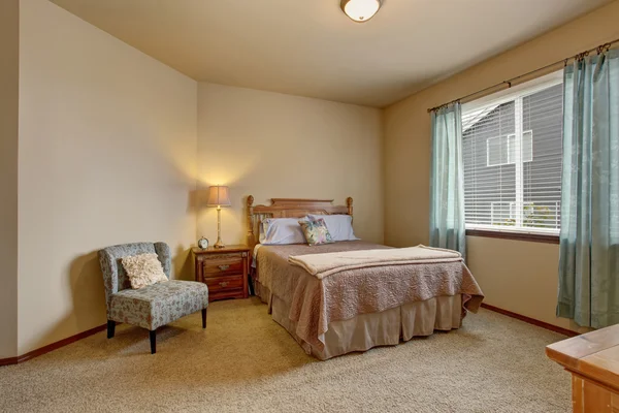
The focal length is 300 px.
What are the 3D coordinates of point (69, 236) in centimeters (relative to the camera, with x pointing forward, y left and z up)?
(256, 204, -26)

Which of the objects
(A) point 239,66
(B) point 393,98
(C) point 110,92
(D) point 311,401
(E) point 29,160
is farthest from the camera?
(B) point 393,98

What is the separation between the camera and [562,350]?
0.73 metres

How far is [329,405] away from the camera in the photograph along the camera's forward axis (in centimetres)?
172

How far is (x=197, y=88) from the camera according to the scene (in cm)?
401

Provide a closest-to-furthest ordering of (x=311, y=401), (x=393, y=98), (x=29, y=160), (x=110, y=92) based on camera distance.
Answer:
(x=311, y=401) < (x=29, y=160) < (x=110, y=92) < (x=393, y=98)

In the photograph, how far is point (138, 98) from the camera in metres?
3.20

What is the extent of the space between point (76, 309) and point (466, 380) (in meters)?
3.13

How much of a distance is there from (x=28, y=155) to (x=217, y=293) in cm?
220

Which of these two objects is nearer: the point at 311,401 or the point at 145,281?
the point at 311,401

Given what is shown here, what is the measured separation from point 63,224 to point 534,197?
435cm

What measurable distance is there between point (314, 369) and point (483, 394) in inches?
41.6

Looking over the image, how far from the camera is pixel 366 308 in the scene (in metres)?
2.36

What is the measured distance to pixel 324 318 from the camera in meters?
2.12

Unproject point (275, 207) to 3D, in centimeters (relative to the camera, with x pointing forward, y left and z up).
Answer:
(434, 48, -1)

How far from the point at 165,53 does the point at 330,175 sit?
8.86 ft

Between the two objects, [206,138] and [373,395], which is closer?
[373,395]

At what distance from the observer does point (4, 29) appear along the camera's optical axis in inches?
86.7

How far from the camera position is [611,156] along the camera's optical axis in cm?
233

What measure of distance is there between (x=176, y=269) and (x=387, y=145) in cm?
372

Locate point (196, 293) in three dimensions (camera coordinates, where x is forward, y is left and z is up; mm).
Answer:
(2715, 1021, -788)

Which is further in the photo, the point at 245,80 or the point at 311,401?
the point at 245,80

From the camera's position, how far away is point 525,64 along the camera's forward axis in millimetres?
3023
